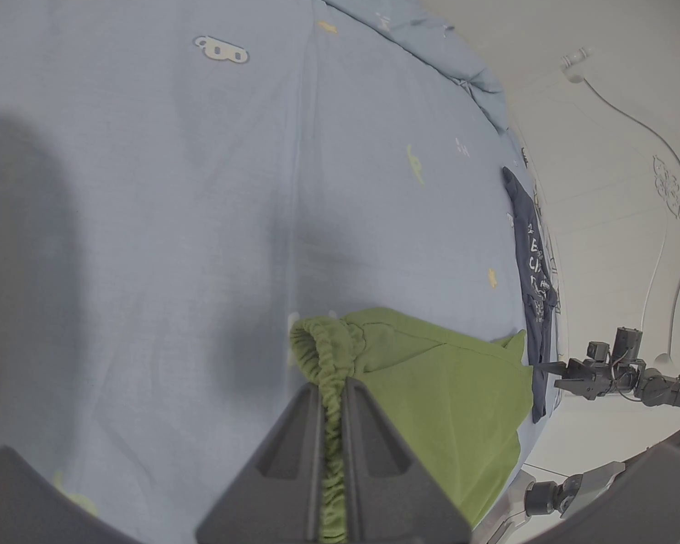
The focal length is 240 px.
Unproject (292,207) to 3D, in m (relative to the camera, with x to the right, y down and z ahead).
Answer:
(-0.033, -0.045, 0.160)

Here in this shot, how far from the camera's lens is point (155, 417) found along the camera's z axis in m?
0.09

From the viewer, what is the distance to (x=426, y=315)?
225 millimetres

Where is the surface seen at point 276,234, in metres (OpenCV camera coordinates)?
(-0.041, -0.025, 0.150)

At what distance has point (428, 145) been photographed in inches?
11.73

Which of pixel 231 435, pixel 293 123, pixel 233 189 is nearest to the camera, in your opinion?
pixel 231 435

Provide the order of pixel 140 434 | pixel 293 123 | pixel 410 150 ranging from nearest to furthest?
pixel 140 434, pixel 293 123, pixel 410 150

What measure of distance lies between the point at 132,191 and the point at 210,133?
0.07 metres

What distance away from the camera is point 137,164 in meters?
0.10

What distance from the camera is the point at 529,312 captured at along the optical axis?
1.417 feet

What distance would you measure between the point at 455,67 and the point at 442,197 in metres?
0.48

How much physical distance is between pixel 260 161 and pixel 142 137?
81 mm

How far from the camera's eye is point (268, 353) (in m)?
0.14

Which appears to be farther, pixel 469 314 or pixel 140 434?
pixel 469 314

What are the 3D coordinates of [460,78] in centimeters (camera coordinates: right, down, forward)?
(34.3, -53.4, 49.9)

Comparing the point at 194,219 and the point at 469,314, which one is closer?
the point at 194,219

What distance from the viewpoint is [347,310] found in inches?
6.80

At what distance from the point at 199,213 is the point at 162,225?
0.02 metres

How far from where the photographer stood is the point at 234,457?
110 mm

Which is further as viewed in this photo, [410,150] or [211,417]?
[410,150]

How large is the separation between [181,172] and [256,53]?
0.497ft

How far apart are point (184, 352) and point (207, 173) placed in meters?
0.11

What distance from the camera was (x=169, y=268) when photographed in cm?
11.0
